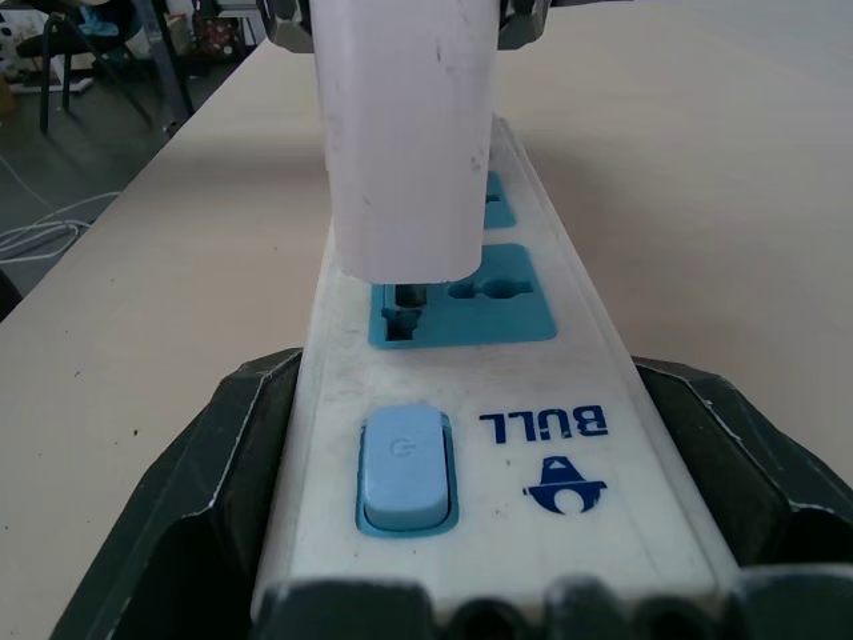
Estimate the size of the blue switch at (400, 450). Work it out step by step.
Physical span ≈ 1.7 cm
Edges: (397, 407), (408, 531)
Span in pixels = sqrt((408 - 397)^2 + (531 - 407)^2) = 124 px
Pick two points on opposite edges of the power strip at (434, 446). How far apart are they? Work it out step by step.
Physical span ≈ 6.1 cm
Edges: (268, 532), (624, 349)
Span in pixels = sqrt((624 - 268)^2 + (532 - 349)^2) = 400 px
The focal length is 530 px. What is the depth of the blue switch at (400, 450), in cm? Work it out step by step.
Distance from the camera = focal length * physical span / span in pixels = 530 * 1.7 / 124 = 7.3 cm
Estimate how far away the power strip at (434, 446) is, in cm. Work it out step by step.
Distance from the camera = focal length * physical span / span in pixels = 530 * 6.1 / 400 = 8.1 cm
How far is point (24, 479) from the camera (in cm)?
12.2
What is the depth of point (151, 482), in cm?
6.2
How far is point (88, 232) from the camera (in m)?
0.22
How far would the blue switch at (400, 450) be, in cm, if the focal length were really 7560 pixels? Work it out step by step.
Distance from the camera = focal length * physical span / span in pixels = 7560 * 1.7 / 124 = 103.6 cm
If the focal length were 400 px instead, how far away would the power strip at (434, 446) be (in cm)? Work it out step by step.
Distance from the camera = focal length * physical span / span in pixels = 400 * 6.1 / 400 = 6.1 cm
